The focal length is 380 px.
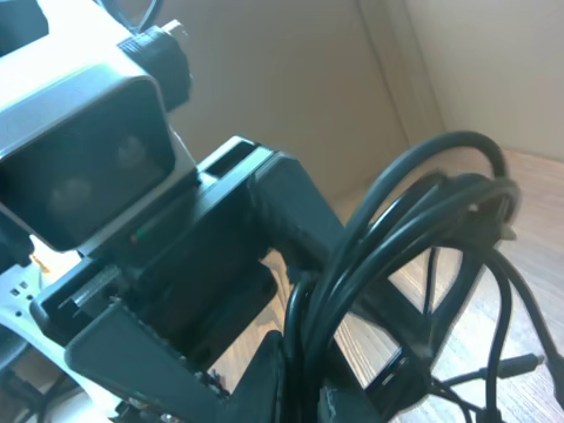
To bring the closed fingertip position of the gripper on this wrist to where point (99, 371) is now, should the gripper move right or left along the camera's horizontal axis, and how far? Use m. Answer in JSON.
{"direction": "left", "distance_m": 0.054}

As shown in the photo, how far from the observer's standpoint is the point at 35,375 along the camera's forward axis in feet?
7.64

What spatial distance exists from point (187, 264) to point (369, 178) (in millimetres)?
915

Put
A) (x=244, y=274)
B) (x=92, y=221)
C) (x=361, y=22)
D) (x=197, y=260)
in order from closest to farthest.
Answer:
1. (x=92, y=221)
2. (x=197, y=260)
3. (x=244, y=274)
4. (x=361, y=22)

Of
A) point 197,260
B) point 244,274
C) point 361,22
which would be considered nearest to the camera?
point 197,260

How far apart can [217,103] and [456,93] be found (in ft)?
1.81

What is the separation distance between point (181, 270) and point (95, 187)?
43 millimetres

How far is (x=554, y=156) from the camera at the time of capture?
27.09 inches

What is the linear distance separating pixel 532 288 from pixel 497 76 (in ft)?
1.44

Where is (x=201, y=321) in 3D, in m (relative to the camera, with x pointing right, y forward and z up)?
(-0.032, 0.155, -0.044)

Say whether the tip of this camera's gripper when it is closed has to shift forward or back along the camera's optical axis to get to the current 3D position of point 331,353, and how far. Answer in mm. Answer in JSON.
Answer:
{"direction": "back", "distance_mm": 17}

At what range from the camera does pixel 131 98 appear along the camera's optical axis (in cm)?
9.5

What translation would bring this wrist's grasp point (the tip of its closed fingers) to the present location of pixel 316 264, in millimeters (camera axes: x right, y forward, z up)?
(7, 36, 16)

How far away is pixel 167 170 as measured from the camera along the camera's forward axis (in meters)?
0.13

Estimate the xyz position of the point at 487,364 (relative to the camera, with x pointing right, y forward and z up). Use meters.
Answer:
(0.243, 0.436, -0.182)

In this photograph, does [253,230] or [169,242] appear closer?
[169,242]

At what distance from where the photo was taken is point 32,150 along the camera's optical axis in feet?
0.27

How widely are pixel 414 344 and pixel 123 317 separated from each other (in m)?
0.09

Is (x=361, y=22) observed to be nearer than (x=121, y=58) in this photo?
No

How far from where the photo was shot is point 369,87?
3.028ft

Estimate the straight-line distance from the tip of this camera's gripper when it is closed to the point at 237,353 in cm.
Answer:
63.3

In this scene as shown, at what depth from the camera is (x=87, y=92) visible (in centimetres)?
8.6

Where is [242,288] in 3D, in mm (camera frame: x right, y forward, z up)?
(-16, 163, -33)

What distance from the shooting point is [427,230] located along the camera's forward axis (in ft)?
0.28

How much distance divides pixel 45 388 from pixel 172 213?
2.83 meters

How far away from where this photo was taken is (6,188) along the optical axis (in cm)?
8.3

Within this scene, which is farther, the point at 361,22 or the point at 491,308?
the point at 361,22
